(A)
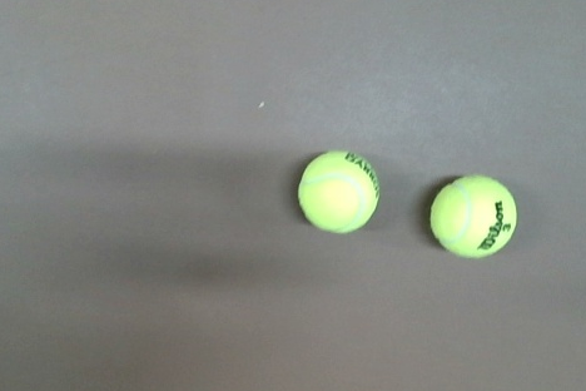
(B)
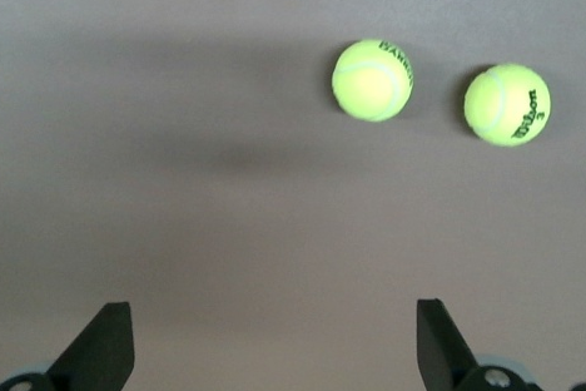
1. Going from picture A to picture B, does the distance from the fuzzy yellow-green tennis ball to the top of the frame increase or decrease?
Decrease.
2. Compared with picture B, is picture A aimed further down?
No.
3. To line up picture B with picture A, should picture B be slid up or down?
Down.
